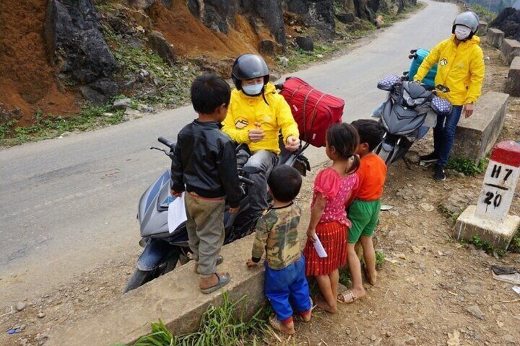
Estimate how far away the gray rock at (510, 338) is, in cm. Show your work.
Edge pixels: (501, 338), (519, 339)
Physical size ≈ 13.3 cm
Size in pixels = sqrt((519 - 501)^2 + (339 - 338)^2) = 18 px
Focal length ≈ 400 px
Depth = focal length * physical size / size in pixels = 400 * 13.3 / 18 = 295.6 cm
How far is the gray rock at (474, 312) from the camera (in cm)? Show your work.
Edge pixels: (466, 307), (483, 318)
Physical size ≈ 15.5 cm
Size in pixels = sqrt((483 - 466)^2 + (318 - 307)^2) = 20 px
Depth = focal length * physical size / size in pixels = 400 * 15.5 / 20 = 310.0 cm
